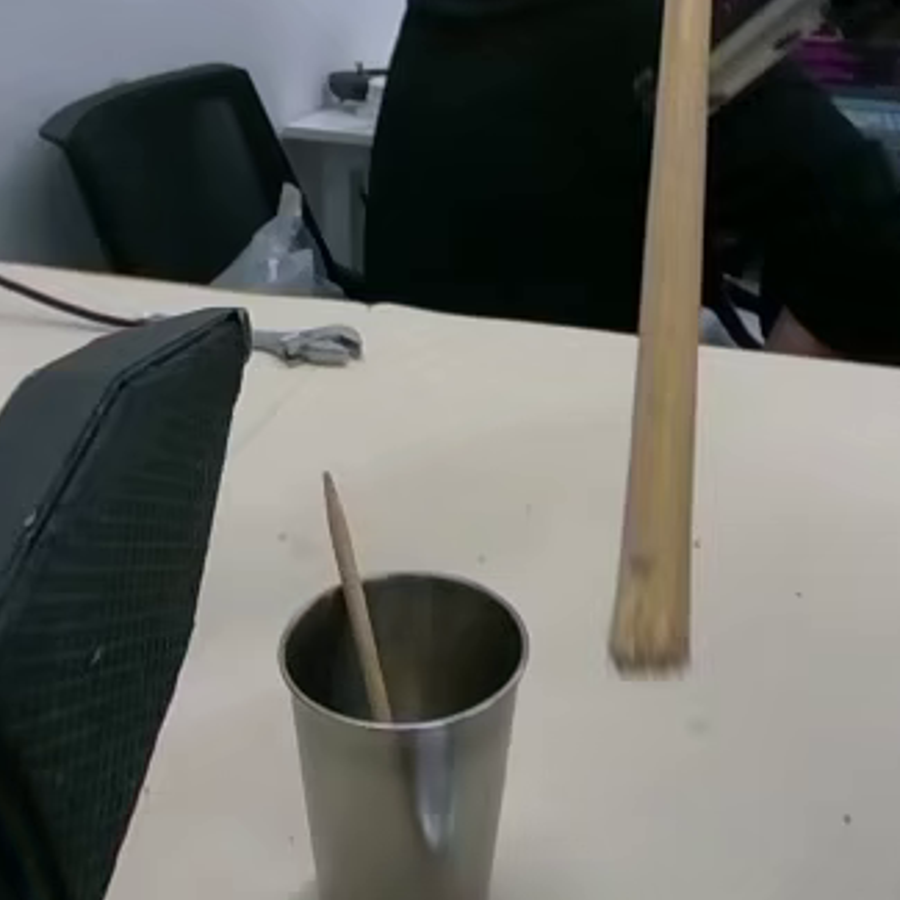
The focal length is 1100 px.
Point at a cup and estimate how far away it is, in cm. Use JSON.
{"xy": [402, 754], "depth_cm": 26.4}
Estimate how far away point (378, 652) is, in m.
0.295
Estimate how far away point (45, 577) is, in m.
0.063
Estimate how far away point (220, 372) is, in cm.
9.5
